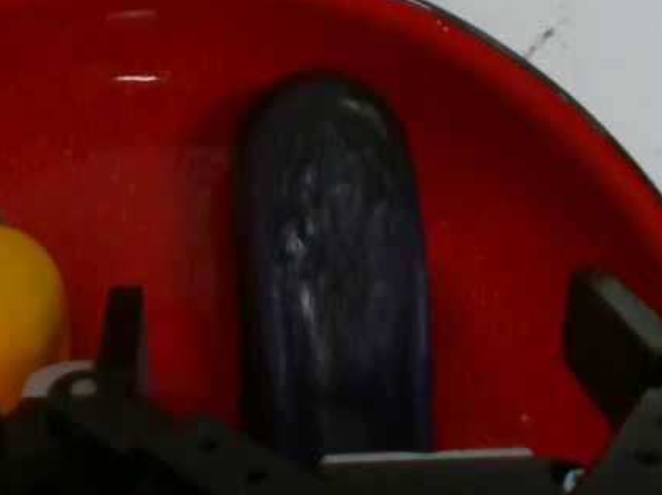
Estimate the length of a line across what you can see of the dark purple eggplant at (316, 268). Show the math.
True size ≈ 3.9 cm
Edge pixels: (239, 271), (426, 264)
Size in pixels = √((426 − 239)² + (271 − 264)²) = 187 px
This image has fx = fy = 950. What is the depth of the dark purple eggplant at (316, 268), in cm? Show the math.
Distance = focal length × true size ÷ size in pixels = 950 × 3.9 ÷ 187 = 19.8 cm
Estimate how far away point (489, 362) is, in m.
0.231
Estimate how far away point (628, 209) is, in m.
0.210
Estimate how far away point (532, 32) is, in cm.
25.4
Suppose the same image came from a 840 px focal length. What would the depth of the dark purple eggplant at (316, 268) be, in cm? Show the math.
Distance = focal length × true size ÷ size in pixels = 840 × 3.9 ÷ 187 = 17.5 cm
